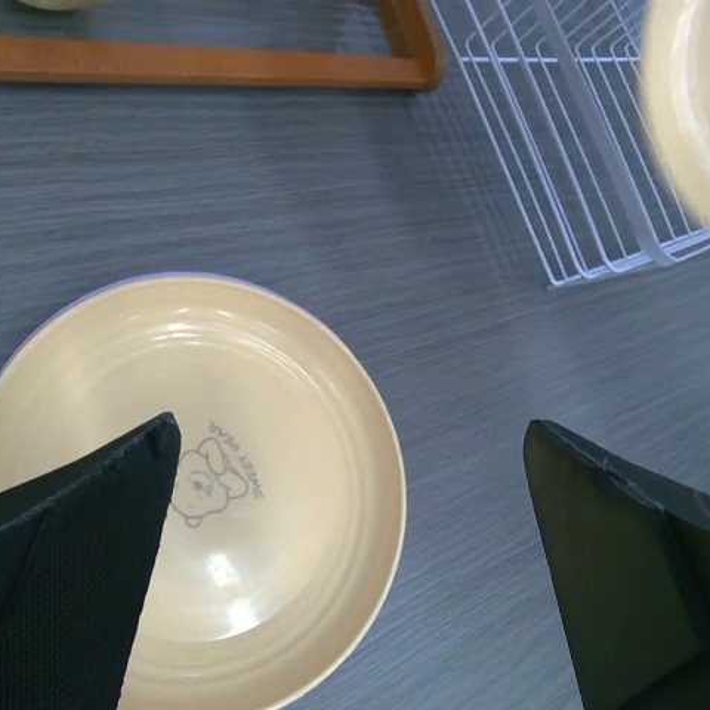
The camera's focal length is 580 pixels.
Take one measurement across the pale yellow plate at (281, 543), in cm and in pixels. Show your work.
Actual size ≈ 19.5 cm
Edge pixels: (65, 311), (340, 663)
Size in pixels = √((340 - 65)² + (663 - 311)²) = 447 px
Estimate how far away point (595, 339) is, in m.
0.48
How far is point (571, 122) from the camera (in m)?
0.54
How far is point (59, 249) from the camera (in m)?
0.29
